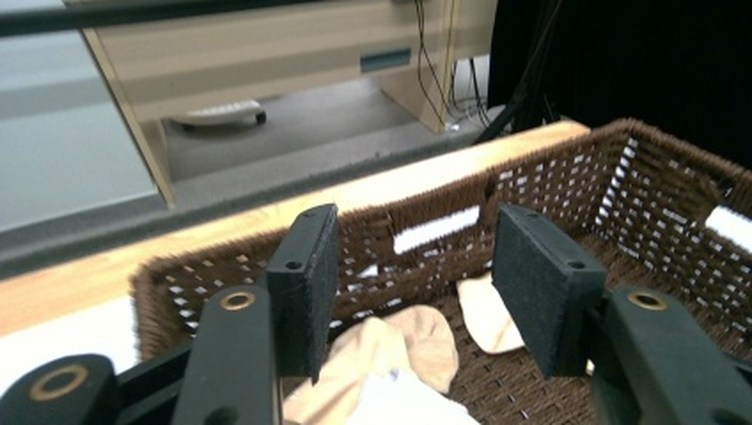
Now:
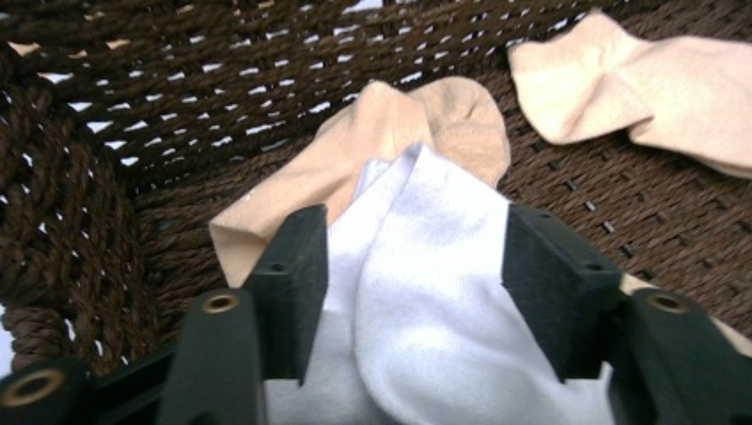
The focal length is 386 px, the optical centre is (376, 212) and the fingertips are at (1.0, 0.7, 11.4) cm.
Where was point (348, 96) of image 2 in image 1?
[354, 315]
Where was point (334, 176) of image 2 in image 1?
[347, 382]
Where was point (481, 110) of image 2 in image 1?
[439, 330]
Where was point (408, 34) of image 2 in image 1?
[393, 286]
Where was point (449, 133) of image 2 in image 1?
[419, 347]
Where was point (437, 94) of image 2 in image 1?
[411, 317]
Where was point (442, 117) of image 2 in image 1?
[414, 335]
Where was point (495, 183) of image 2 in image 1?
[448, 383]
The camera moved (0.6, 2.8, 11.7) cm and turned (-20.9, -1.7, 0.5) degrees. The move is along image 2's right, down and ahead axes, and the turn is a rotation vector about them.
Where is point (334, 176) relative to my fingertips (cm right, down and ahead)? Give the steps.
In image 1: (347, 382)
Lens distortion: small
Without the rotation = (347, 382) rotated by (20.9, 1.7, -0.5) degrees = (361, 231)
Shift in y = 231 - 176 = 55 px
Pixels from centre = 231 - 212 = 19 px
Depth = (focal length · move down - pixels from centre · move ahead) / shift = (386 · 2.8 - 19 · 11.7) / 55 = (1080.8 - 222.3) / 55 = 858.5 / 55 = 15.6 cm
Right of the camera = (x - centre x) · depth / focal length = (334 - 376) · 15.6 / 386 = -1.7 cm
Down from the camera = (y - centre y) · depth / focal length = (176 - 212) · 15.6 / 386 = -1.5 cm
From the fingertips = (right, down, depth) - fingertips = (-1.7, -1.5, 15.6) - (1.0, 0.7, 11.4) = (-2.7, -2.2, 4.2) cm
Between the fingers? no
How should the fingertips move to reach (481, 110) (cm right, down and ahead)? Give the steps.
In image 1: (439, 330)
Lens distortion: small
Without the rotation = (439, 330) rotated by (20.9, 1.7, -0.5) degrees = (448, 185)
Shift in y = 185 - 110 = 75 px
Pixels from centre = 185 - 212 = -27 px
Depth = (focal length · move down - pixels from centre · move ahead) / shift = (386 · 2.8 - (-27) · 11.7) / 75 = (1080.8 - (-315.9)) / 75 = 1396.7 / 75 = 18.6 cm
Right of the camera = (x - centre x) · depth / focal length = (481 - 376) · 18.6 / 386 = 5.1 cm
Down from the camera = (y - centre y) · depth / focal length = (110 - 212) · 18.6 / 386 = -4.9 cm
From the fingertips = (right, down, depth) - fingertips = (5.1, -4.9, 18.6) - (1.0, 0.7, 11.4) = (4.1, -5.6, 7.2) cm
Between the fingers? no
